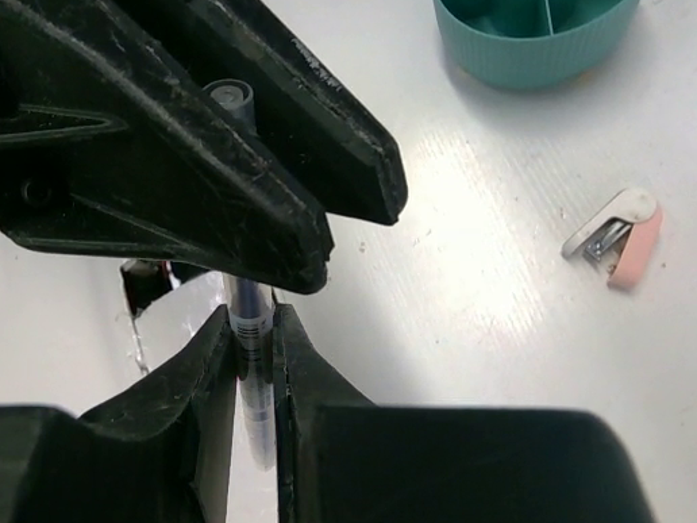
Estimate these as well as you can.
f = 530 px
Q: How far ahead of your fingertips is the metal clip at (632, 216), counting only the way the gripper faces?
A: ~0.176 m.
Q: left or right for the round teal container at (527, 23)
A: Right.
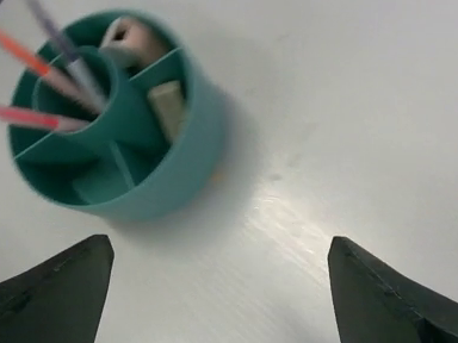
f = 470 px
Q: How far ahead of your fingertips is the round teal container at (88, 169), counting only the way the gripper faces?
A: ~0.183 m.
Q: left or right for the pen at (75, 66)
A: Left.
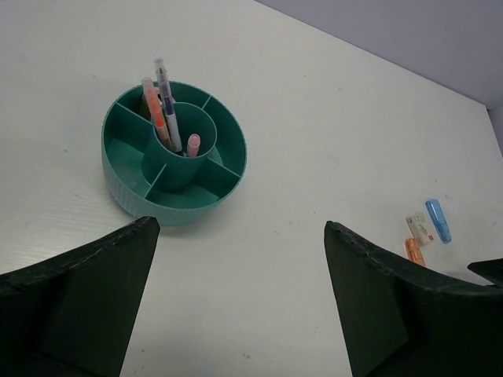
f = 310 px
Q: How far ahead of your fingertips is the pen at (165, 89), counting only the way the gripper faces?
A: ~0.159 m.
Q: left or right for the pen at (165, 89)
A: Left.
